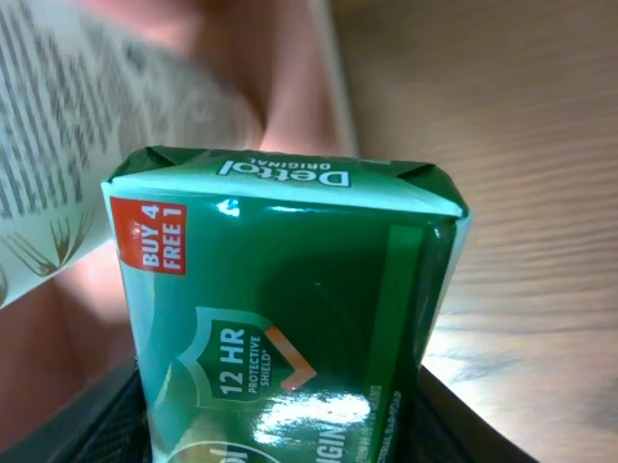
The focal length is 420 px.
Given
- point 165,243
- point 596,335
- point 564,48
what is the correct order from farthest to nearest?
point 596,335 → point 564,48 → point 165,243

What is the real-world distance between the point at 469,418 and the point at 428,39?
17.3cm

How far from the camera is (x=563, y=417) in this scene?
0.224 m

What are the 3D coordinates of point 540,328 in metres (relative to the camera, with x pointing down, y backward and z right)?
(0.048, -0.215, 0.112)

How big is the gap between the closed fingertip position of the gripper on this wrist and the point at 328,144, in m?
0.137

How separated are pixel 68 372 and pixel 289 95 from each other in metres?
0.205

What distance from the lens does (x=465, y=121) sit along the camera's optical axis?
198 millimetres

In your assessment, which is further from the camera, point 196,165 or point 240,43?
point 240,43

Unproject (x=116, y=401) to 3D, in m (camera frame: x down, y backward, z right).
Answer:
(0.028, -0.067, -0.032)

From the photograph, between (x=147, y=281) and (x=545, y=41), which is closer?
(x=147, y=281)

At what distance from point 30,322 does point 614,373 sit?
0.302m

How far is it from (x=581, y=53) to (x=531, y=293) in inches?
4.28

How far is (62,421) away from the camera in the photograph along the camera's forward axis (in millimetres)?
57

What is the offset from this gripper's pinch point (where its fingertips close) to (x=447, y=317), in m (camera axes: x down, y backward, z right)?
(0.009, -0.124, 0.079)

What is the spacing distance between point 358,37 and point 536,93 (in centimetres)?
8.2

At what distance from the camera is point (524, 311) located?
21.4cm

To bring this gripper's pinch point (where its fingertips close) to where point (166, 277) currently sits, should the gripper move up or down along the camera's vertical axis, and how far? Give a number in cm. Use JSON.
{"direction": "up", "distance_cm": 2.8}

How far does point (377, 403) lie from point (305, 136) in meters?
0.156

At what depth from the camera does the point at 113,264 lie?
0.232 m

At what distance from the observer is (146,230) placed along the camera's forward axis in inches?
2.30

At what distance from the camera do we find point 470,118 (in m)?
0.197

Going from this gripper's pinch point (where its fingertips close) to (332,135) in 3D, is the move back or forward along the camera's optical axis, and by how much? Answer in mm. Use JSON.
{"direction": "forward", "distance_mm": 110}

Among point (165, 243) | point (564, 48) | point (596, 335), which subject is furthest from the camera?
point (596, 335)

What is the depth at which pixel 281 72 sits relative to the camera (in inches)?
7.90

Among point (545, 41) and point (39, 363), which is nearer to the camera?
point (545, 41)

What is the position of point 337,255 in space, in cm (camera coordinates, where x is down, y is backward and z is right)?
(0.3, -5.9, 0.4)

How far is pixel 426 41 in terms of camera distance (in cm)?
19.2
